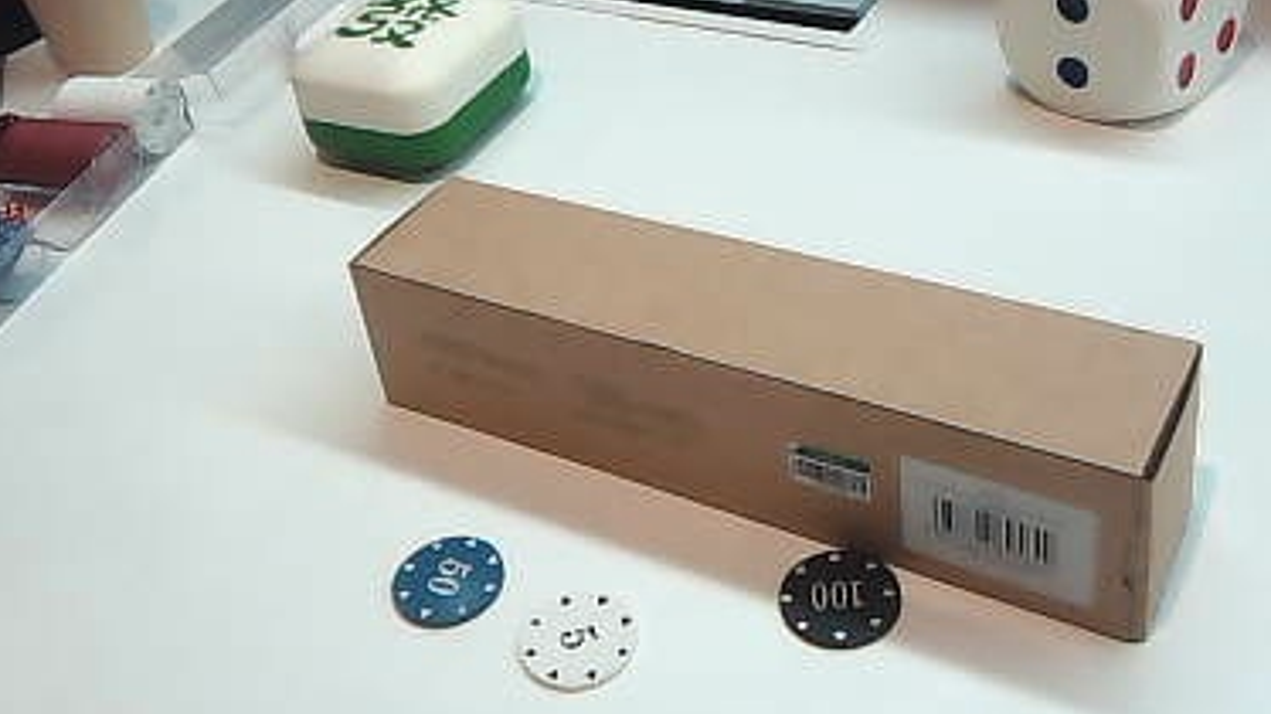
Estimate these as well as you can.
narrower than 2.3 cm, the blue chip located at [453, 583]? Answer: No.
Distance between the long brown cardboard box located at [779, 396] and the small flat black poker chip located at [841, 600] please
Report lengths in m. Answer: 0.068 m.
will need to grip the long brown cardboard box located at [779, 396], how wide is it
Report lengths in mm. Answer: 90 mm.
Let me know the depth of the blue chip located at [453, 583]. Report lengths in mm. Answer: 521 mm.
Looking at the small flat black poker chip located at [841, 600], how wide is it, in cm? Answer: 3.8 cm.
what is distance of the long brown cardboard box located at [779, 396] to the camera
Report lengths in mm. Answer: 485 mm.
